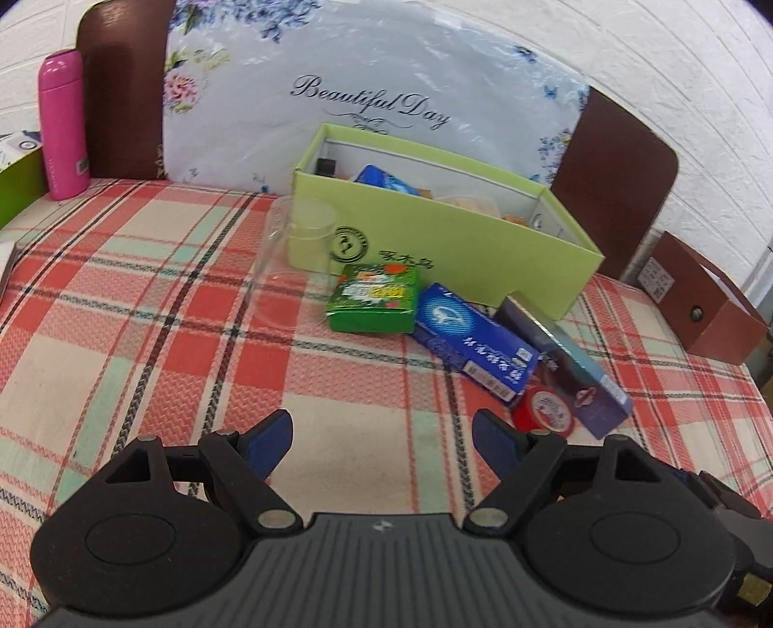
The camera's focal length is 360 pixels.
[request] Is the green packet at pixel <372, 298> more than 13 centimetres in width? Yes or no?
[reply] No.
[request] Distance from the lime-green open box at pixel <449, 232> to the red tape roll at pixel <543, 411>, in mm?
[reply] In the real scene, the red tape roll at pixel <543, 411> and the lime-green open box at pixel <449, 232> are separated by 152 millimetres, point to point.
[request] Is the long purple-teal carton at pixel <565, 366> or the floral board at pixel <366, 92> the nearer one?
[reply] Checking the long purple-teal carton at pixel <565, 366> against the floral board at pixel <366, 92>, the one with less depth is the long purple-teal carton.
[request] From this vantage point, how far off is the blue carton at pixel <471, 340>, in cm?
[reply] Along the camera's viewing axis, the blue carton at pixel <471, 340> is 26 centimetres out.
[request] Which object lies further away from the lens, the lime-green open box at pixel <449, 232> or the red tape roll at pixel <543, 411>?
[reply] For the lime-green open box at pixel <449, 232> versus the red tape roll at pixel <543, 411>, the deeper object is the lime-green open box.
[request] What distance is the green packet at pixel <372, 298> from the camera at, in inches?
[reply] The green packet at pixel <372, 298> is at a depth of 10 inches.
